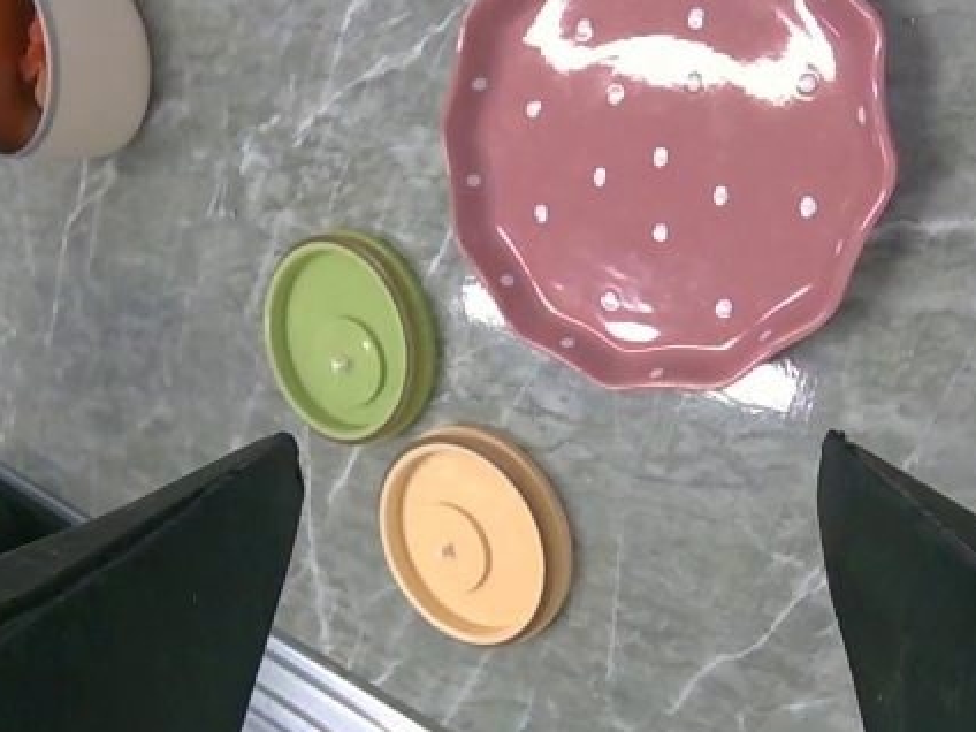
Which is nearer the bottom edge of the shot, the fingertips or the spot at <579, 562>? The spot at <579, 562> is closer to the bottom edge than the fingertips.
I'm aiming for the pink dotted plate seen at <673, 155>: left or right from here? Easy: right.
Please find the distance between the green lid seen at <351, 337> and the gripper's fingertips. Close to 13.4 in.
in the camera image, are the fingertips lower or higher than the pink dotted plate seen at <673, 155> In the camera image, the fingertips appear lower than the pink dotted plate seen at <673, 155>.
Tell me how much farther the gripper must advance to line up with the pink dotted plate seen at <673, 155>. 8.1 in more.
